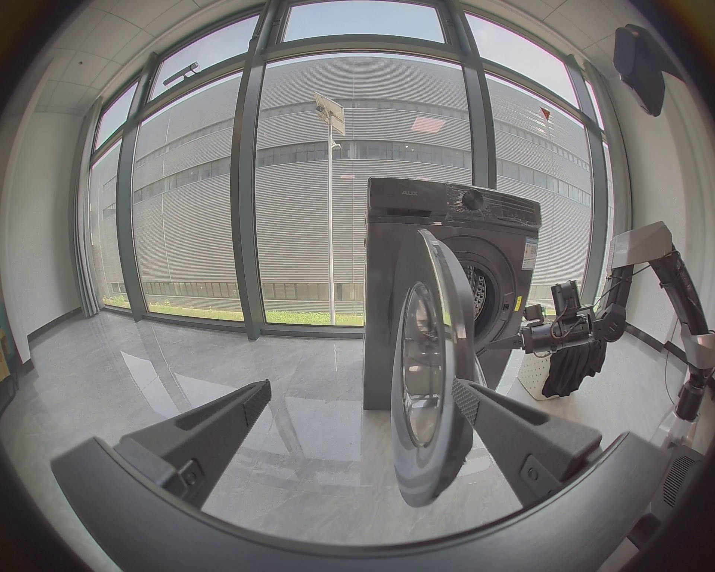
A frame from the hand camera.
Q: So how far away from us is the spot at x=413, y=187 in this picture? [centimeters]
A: 46.4 cm.
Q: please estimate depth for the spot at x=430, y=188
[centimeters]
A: 46.4 cm.
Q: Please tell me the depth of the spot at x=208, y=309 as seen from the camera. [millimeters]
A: 1311 mm.
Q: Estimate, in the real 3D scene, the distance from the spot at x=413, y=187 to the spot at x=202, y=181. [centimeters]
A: 145.6 cm.
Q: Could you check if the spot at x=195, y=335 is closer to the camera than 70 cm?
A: No.
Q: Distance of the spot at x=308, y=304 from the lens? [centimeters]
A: 128.2 cm.
